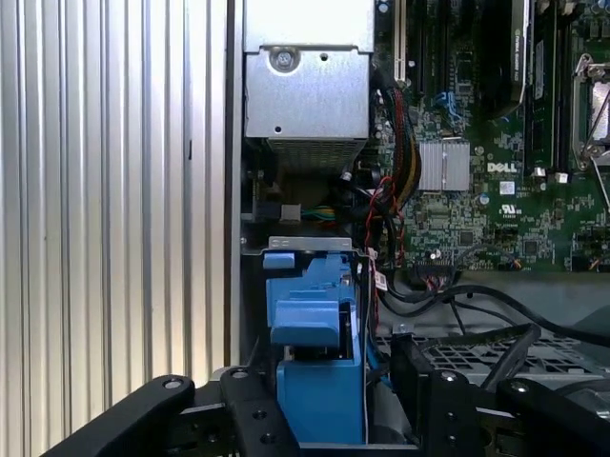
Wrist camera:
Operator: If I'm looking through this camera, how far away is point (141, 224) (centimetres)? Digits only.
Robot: 34.9
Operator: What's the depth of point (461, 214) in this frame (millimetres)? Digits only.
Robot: 338
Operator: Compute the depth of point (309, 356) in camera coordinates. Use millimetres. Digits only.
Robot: 112
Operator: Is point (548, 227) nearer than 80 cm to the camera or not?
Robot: Yep
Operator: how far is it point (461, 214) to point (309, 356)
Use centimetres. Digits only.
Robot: 27.1
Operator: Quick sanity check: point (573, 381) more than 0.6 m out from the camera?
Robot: Nope
